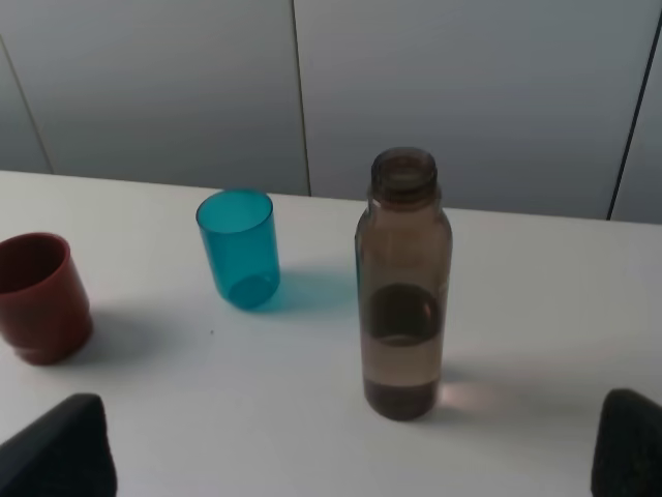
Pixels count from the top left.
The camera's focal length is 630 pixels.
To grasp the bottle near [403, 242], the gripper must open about six centimetres.
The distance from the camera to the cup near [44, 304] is fifty-three centimetres.
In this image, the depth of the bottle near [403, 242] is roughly thirty-nine centimetres.
